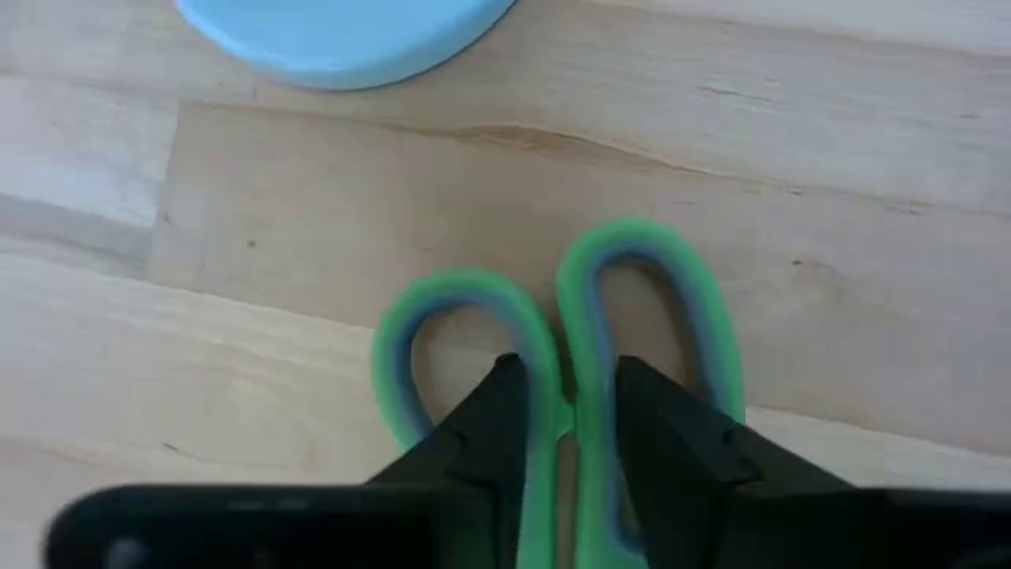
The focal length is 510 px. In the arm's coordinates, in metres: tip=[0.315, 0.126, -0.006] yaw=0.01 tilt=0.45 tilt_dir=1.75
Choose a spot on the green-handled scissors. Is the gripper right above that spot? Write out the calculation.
Green-handled scissors: at (547, 345)
Going straight down, the gripper lands at: (557, 378)
Offset right in the image ≈ -0.002 m
Offset up in the image ≈ 0.007 m
Image right, in the arm's axes = (cos(yaw), sin(yaw)) = (cos(0.01), sin(0.01)) = (1.000, 0.010)
Image up, in the arm's axes = (-sin(yaw), cos(yaw)) = (-0.010, 1.000)
Move = offset right * image right + offset up * image up = -0.002 * (1.000, 0.010) + 0.007 * (-0.010, 1.000) = (-0.002, 0.007) m
New position = tip + move = (0.315, 0.126) + (-0.002, 0.007) = (0.313, 0.133) m
Length of the move = sqrt((-0.002)^2 + 0.007^2) = 0.007 m
Lined up (within 0.02 m)? 0.007 < 0.02, so yes
